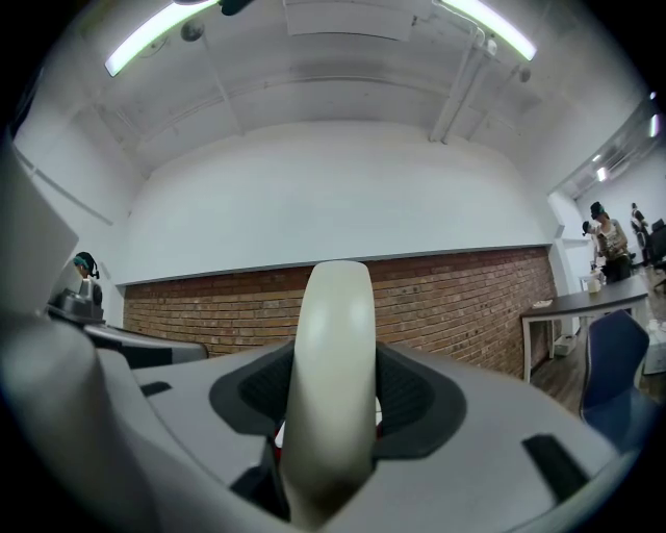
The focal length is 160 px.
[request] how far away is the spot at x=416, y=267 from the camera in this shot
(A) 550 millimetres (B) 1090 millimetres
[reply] B
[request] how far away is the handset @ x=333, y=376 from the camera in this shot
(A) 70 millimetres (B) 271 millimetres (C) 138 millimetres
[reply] A
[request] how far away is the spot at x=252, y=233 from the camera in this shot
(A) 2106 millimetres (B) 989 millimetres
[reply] B
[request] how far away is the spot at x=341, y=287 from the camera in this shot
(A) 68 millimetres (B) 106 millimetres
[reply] B
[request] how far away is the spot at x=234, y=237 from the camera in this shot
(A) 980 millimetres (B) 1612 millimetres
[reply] A
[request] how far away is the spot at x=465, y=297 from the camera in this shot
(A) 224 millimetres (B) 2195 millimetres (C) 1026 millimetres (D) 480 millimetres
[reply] C
